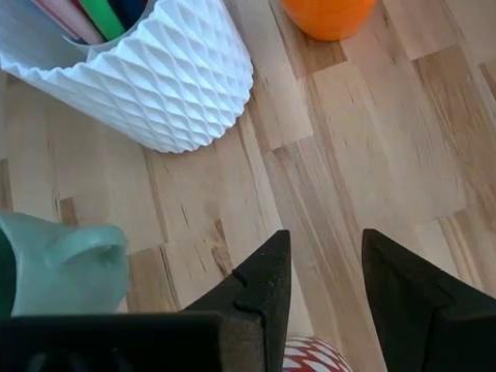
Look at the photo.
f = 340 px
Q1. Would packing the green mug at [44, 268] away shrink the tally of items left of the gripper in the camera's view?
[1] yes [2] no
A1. 1

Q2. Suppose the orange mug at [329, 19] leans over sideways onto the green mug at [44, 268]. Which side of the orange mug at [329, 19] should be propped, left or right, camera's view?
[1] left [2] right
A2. 1

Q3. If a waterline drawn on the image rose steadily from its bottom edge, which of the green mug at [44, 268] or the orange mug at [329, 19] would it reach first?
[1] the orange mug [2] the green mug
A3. 2

